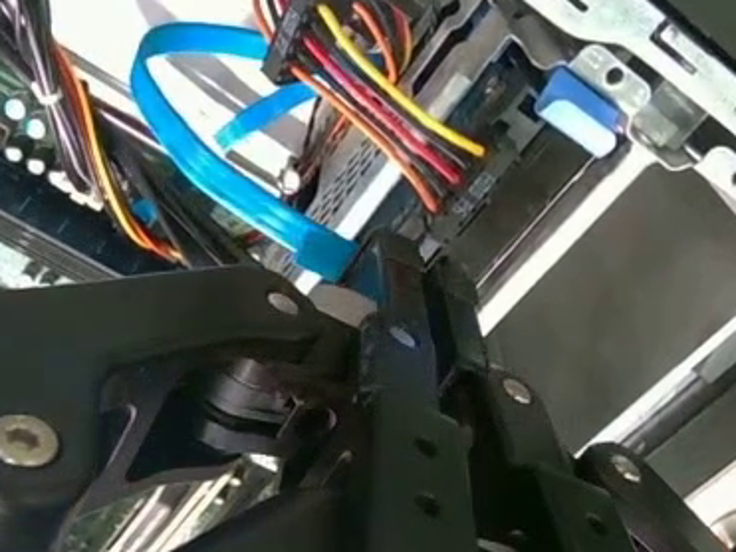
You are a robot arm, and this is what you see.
farthest of the point at 731,501 and the point at 445,130: The point at 731,501.
the point at 304,98 camera range: 252 millimetres.
the point at 425,551 observed depth: 76 millimetres.
the point at 264,66 distance from viewpoint: 164 millimetres.
nearer of the point at 264,346 and the point at 729,487: The point at 264,346.
the point at 264,346 to the point at 445,130 dist: 71 millimetres.
